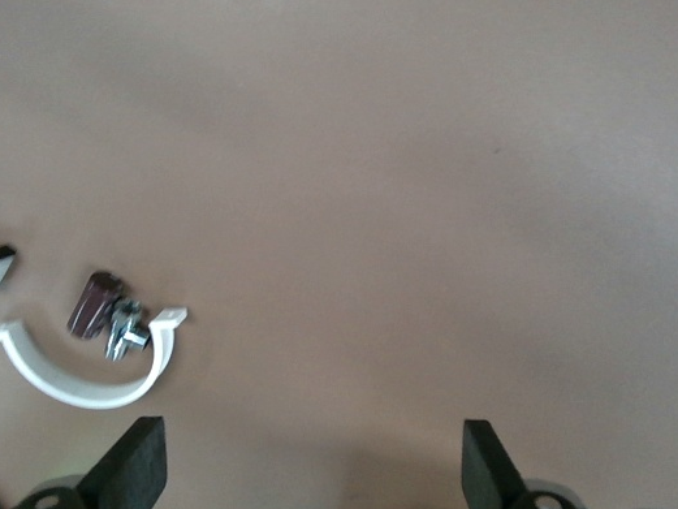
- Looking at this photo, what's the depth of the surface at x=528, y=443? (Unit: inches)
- Approximately 19.1 in
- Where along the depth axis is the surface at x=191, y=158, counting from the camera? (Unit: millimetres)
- Approximately 412 mm
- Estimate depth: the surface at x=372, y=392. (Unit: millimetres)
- Approximately 481 mm
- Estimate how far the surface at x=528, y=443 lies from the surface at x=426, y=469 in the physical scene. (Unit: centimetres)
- Approximately 10.5 cm
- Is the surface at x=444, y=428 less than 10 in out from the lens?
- No
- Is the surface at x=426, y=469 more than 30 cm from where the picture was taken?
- Yes
